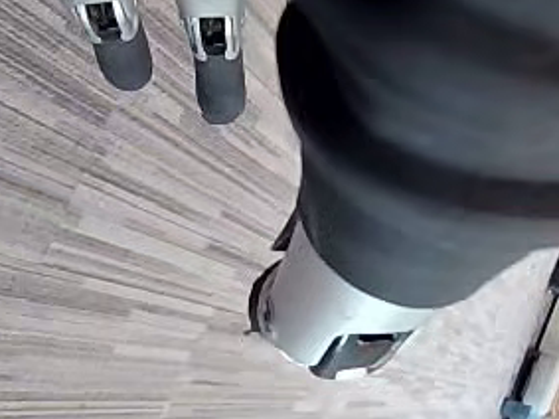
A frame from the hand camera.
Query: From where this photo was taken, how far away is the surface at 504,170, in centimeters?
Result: That's 6.8 cm.
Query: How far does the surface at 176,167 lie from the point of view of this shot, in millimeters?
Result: The depth is 1033 mm.
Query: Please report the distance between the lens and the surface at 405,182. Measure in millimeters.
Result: That's 74 mm.
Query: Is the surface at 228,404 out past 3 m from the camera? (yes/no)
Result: No
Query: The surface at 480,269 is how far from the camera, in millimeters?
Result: Looks like 105 mm.
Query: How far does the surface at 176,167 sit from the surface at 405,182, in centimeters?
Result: Approximately 98.1 cm.
